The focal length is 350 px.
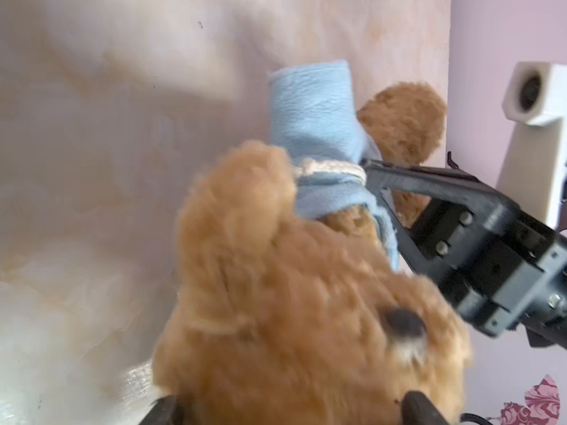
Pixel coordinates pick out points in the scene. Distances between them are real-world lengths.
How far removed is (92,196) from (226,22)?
0.413 feet

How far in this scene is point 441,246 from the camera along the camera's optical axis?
0.205 m

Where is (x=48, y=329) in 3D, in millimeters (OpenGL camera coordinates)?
(-97, -45, -147)

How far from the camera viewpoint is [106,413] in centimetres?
16.7

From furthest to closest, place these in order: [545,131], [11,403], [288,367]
1. [545,131]
2. [11,403]
3. [288,367]

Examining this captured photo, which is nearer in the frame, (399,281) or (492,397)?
(399,281)

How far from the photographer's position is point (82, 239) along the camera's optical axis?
0.155 metres

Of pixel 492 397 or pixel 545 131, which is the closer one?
pixel 545 131

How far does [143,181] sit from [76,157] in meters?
0.031

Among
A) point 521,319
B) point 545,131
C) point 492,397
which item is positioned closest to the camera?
point 545,131

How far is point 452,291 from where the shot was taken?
202 millimetres

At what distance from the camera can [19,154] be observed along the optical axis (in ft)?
0.447

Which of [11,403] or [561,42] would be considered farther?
[561,42]

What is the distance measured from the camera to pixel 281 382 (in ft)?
0.287

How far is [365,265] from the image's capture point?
0.111m

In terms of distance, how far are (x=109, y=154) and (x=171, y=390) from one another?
110 millimetres

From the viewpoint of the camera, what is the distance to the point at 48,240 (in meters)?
0.145

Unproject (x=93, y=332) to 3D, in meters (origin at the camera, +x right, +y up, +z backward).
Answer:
(-0.086, -0.051, -0.160)

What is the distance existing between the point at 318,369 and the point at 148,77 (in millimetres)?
152

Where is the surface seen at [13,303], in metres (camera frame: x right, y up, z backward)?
(-0.104, -0.033, -0.137)

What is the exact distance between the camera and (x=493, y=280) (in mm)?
191

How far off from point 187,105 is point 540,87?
0.193 meters

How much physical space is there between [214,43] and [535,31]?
658 millimetres
